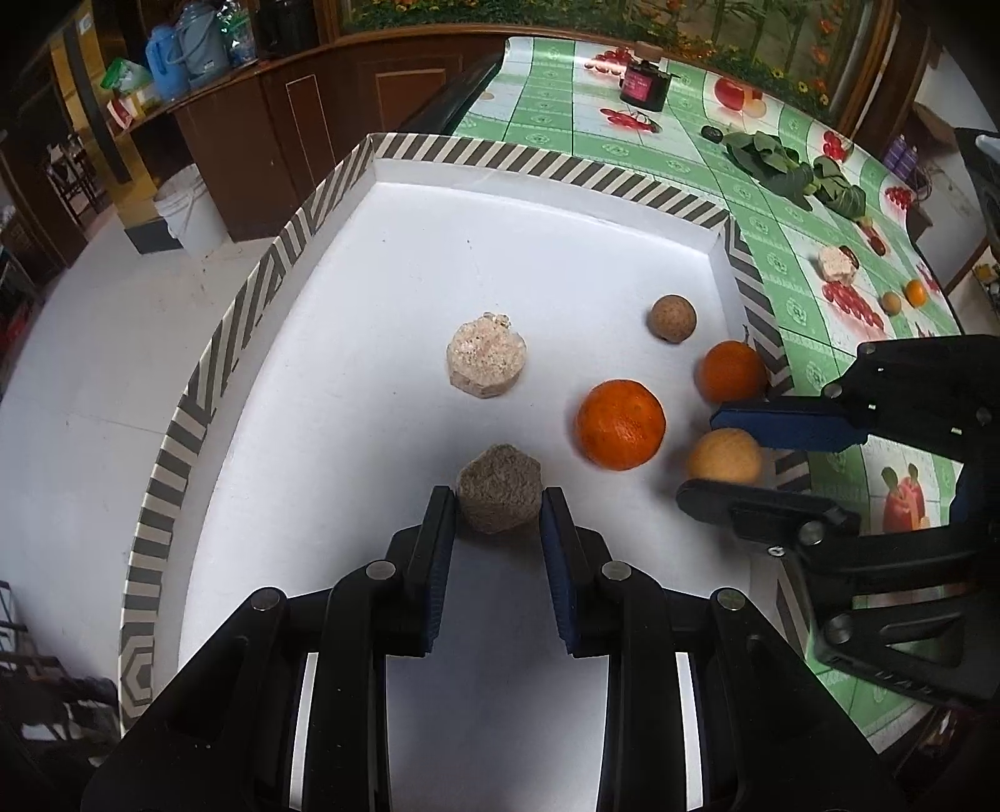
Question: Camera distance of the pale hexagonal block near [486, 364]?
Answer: 13.7 cm.

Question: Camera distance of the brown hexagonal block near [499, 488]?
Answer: 11.5 cm.

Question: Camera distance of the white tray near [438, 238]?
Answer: 18.7 cm.

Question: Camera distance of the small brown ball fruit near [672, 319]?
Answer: 15.8 cm.

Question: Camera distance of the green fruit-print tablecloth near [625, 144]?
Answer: 27.9 cm.

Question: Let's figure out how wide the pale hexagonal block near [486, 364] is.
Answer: 3.1 cm.

